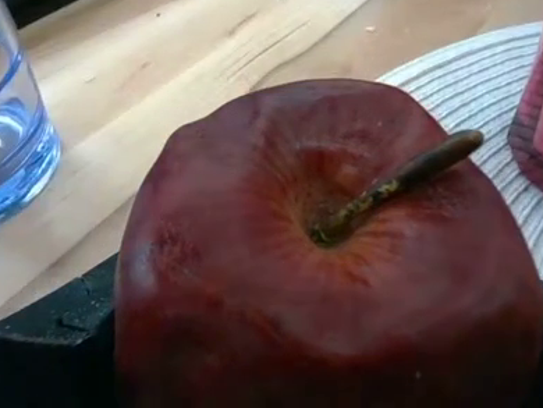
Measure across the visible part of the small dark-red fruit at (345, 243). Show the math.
True size ≈ 5.8 cm
Endpoints: (121, 243), (525, 243)
Size in pixels = 525 - 121 = 404 px
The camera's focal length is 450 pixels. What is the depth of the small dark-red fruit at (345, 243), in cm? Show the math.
Distance from the camera = focal length * true size / size in pixels = 450 * 5.8 / 404 = 6.5 cm
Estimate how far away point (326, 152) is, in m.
0.071
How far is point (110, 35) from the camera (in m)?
0.224
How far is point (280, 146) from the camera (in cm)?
7.1
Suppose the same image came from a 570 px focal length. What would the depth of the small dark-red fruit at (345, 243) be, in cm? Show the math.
Distance from the camera = focal length * true size / size in pixels = 570 * 5.8 / 404 = 8.2 cm
